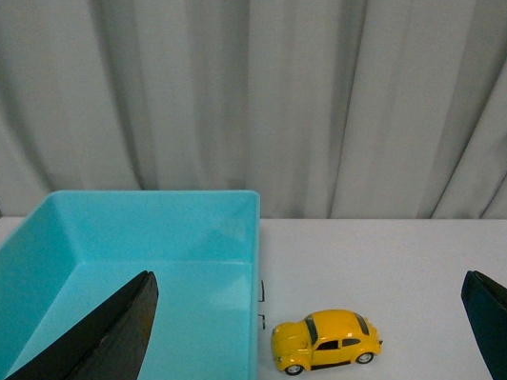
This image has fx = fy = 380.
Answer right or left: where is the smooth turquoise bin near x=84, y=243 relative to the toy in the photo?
left
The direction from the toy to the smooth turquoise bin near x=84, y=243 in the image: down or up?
up
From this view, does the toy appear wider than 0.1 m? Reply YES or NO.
NO.
